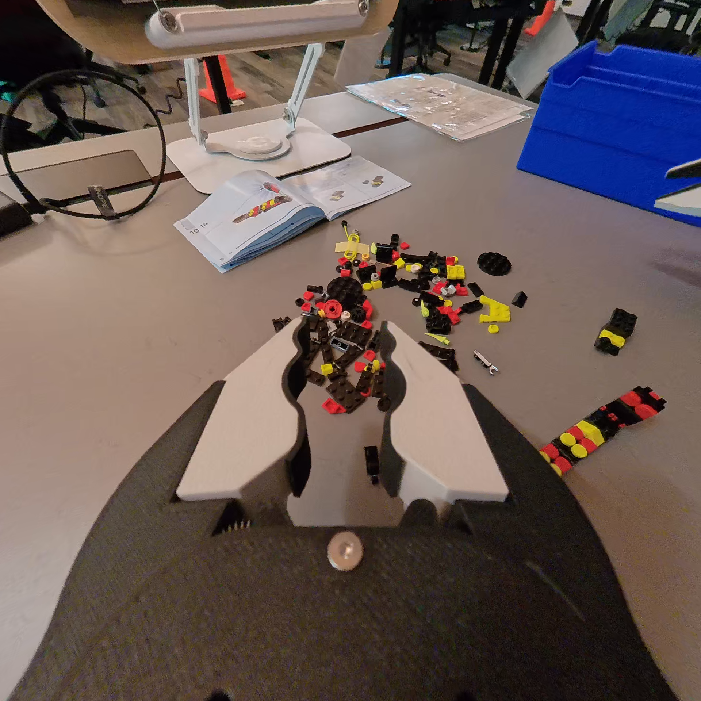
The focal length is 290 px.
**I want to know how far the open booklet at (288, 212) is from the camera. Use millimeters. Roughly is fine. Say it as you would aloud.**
Two hundred ninety-four millimetres

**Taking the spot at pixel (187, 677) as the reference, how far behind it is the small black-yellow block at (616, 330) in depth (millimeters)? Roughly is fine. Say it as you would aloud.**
One hundred ninety-nine millimetres

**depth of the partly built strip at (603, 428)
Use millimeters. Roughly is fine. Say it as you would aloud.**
One hundred eighty-seven millimetres

